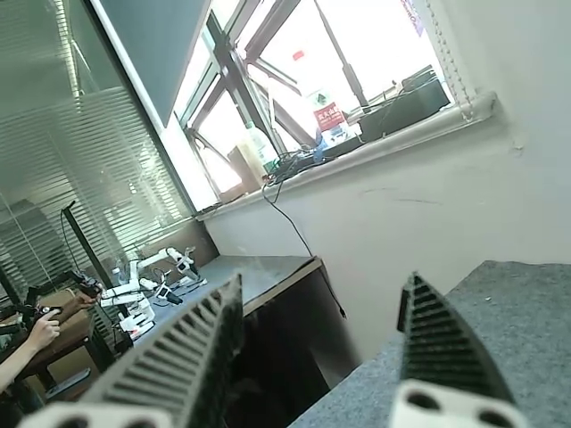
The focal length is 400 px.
Input: Pick the nearer of pixel [82, 117] and pixel [268, 156].
Output: pixel [268, 156]
Input: Which is the closer of the two, pixel [98, 348] or pixel [29, 69]?
Output: pixel [98, 348]
Input: Would you say pixel [51, 97] sits under 600 centimeters away from the camera? Yes or no?
Output: yes
Input: Please tell me the depth of pixel [204, 217] as seen from the camera. Report lengths in cm.
Output: ~237 centimeters
Input: How far do you reckon pixel [51, 97] is from pixel [29, 69]? Report lengths in cm.
Output: ~18 centimeters
Input: Kindly provide the distance between pixel [268, 156] and pixel [82, 117]. Report lengths in cm.
Output: ~130 centimeters
Input: What depth would a depth sensor at the camera report for pixel [438, 39]? Report lengths in cm.
Output: ~67 centimeters
